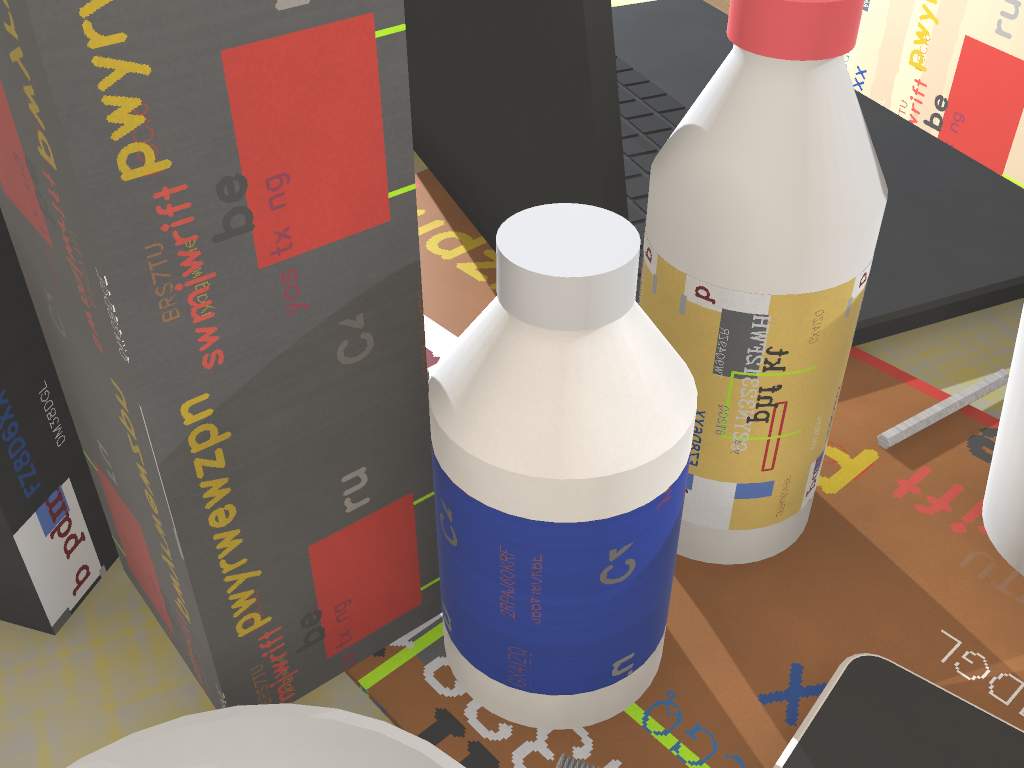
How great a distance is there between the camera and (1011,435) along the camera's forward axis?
30.3 cm

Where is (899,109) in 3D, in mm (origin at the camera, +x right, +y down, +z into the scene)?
(345, -244, 937)

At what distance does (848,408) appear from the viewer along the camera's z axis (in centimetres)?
37.8

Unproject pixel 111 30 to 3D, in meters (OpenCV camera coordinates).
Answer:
(-0.063, -0.055, 0.165)

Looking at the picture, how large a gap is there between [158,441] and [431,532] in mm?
91

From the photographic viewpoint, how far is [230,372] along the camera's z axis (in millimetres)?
213

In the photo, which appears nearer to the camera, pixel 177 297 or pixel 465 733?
pixel 177 297

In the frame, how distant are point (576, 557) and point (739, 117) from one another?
0.11 metres

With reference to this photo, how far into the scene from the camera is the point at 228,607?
0.25 meters

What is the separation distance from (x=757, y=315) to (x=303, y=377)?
11.3 cm

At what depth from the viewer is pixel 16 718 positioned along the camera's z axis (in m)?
0.28

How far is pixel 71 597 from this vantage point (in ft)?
0.99

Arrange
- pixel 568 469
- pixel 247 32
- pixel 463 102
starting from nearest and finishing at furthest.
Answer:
pixel 247 32
pixel 568 469
pixel 463 102

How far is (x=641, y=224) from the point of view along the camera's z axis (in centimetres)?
45.5

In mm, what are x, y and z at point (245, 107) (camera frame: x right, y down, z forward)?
(-47, -49, 186)

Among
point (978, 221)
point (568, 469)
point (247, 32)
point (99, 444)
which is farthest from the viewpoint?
point (978, 221)

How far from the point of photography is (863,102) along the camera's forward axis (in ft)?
1.83

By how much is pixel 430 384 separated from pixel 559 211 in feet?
0.16

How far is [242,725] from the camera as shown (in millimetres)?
245

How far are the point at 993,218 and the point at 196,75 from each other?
0.39m

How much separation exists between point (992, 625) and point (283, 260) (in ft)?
0.74

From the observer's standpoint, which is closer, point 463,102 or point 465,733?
point 465,733

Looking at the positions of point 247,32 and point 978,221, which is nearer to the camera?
point 247,32
